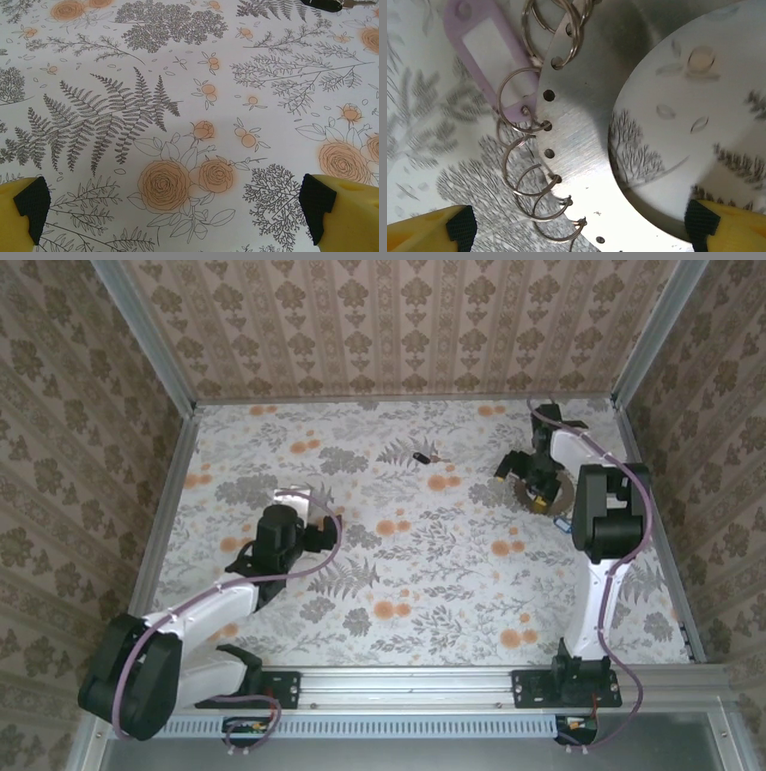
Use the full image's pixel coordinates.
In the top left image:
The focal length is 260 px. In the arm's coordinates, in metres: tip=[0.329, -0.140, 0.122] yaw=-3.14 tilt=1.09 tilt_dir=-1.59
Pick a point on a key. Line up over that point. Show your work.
Key: at (323, 2)
Going straight down, the gripper lands at: (168, 234)
Error right in the image ≈ 0.197 m
Error up in the image ≈ 0.259 m
Image right, in the arm's axes = (cos(yaw), sin(yaw)) = (cos(-3.14), sin(-3.14)) = (-1.000, -0.002)
Image up, in the arm's axes = (-sin(yaw), cos(yaw)) = (0.002, -1.000)
Move = error right * image right + error up * image up = 0.197 * (-1.000, -0.002) + 0.259 * (0.002, -1.000) = (-0.196, -0.259) m
New position = tip + move = (0.329, -0.140) + (-0.196, -0.259) = (0.133, -0.399) m
Distance to move = sqrt((-0.196)^2 + (-0.259)^2) = 0.325 m
Lined up before moving (within 0.02 m)? 0.325 >= 0.02, so no
